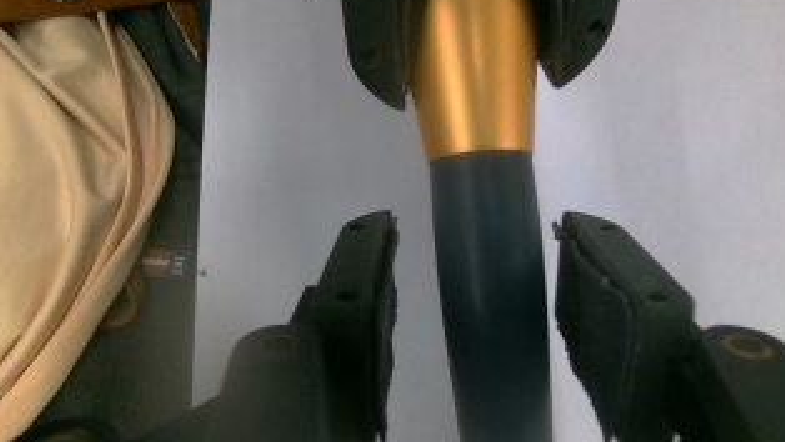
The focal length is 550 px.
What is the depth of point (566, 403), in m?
0.162
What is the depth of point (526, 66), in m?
0.089
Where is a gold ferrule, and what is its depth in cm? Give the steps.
Position in the image: (476, 38)
Edges: (413, 42), (533, 42)
Size in pixels = 533 - 413 = 120 px
Actual size ≈ 2.0 cm
Depth = focal length * actual size / size in pixels = 550 * 2.0 / 120 = 9.2 cm
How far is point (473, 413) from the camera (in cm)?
9.4
